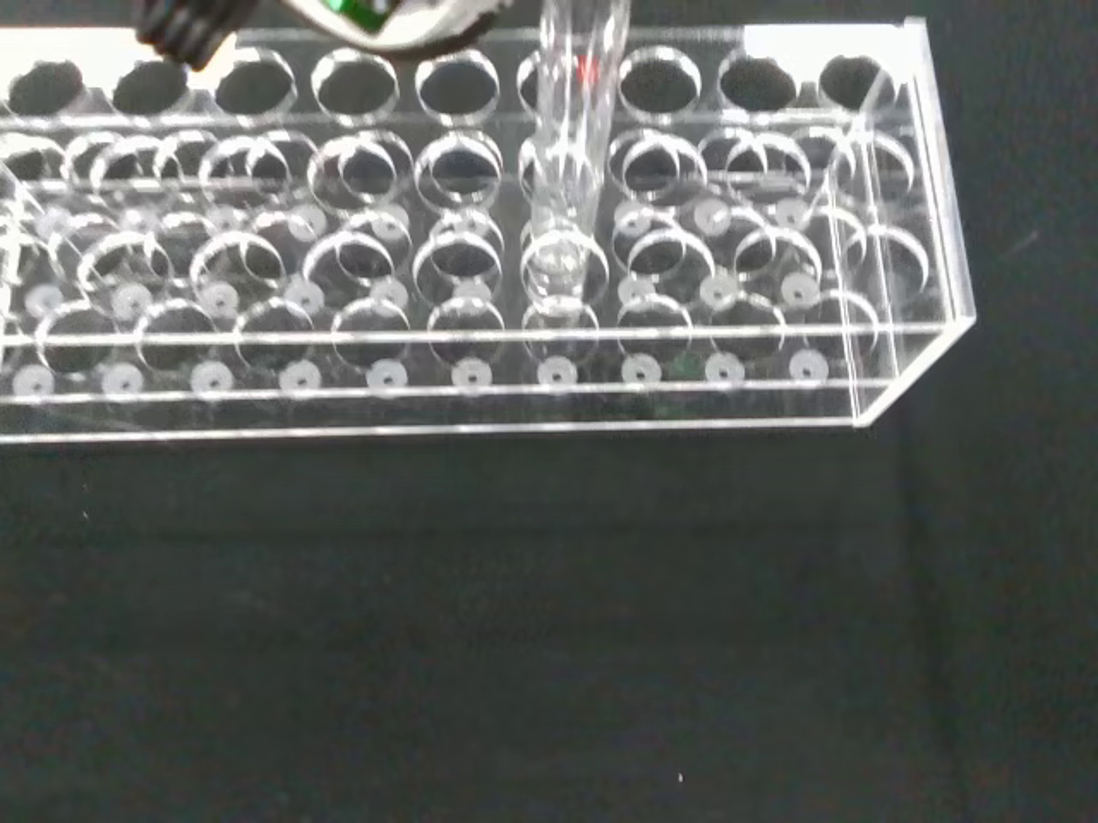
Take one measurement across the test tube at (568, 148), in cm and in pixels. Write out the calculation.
Physical span ≈ 1.6 cm
Endpoints: (534, 144), (606, 153)
Span in the image = √((606 - 534)² + (153 - 144)²) = 73 px
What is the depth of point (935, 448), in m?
0.296
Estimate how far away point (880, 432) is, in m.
0.297
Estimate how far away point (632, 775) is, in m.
0.265
